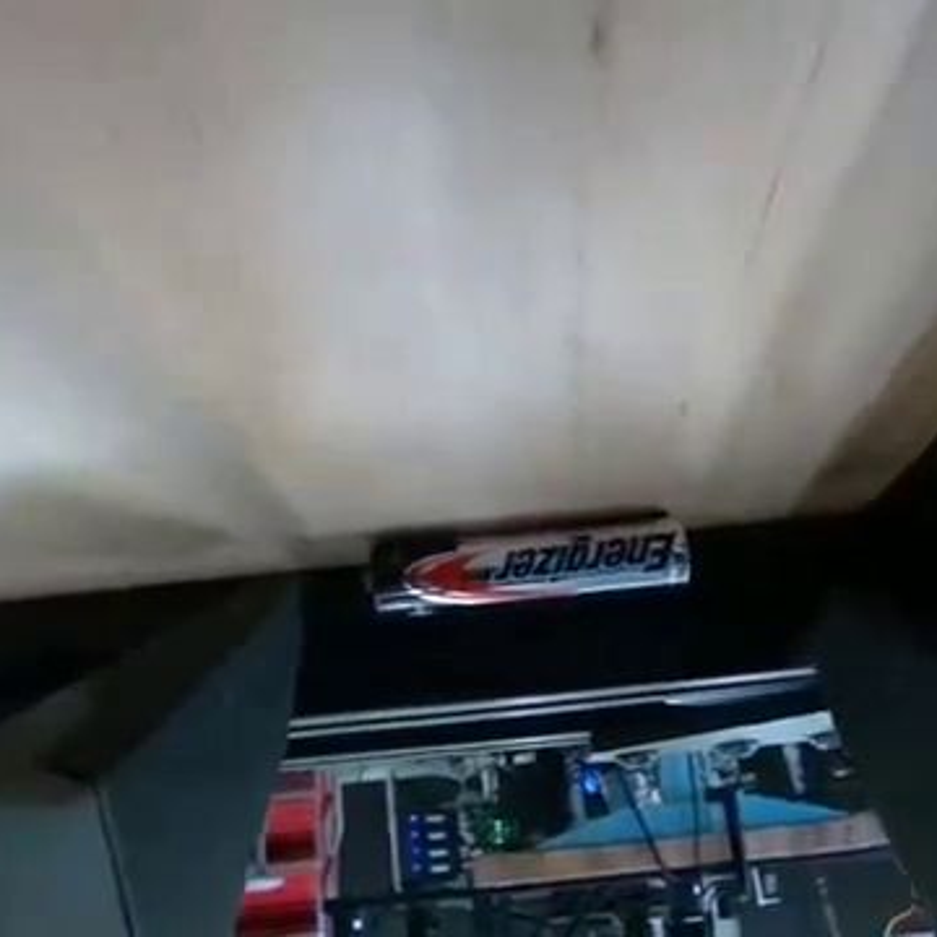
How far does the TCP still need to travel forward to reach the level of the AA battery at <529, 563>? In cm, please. 0.6 cm
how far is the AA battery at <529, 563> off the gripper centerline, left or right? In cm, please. left by 0.6 cm
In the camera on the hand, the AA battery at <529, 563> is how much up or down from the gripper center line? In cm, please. up by 0.4 cm
